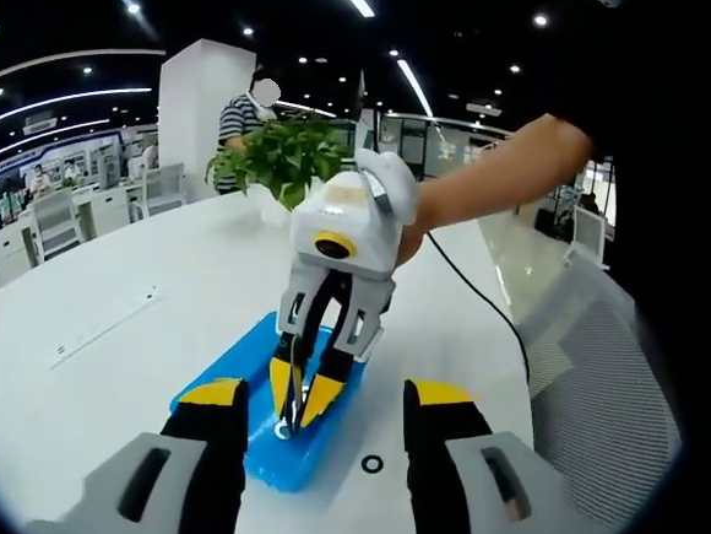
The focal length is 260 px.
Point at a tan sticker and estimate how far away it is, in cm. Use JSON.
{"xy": [338, 195], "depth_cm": 15.3}
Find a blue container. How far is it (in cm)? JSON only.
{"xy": [285, 463], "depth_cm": 17.1}
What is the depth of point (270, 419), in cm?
21.3
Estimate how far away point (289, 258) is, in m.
0.550
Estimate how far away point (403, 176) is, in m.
0.149
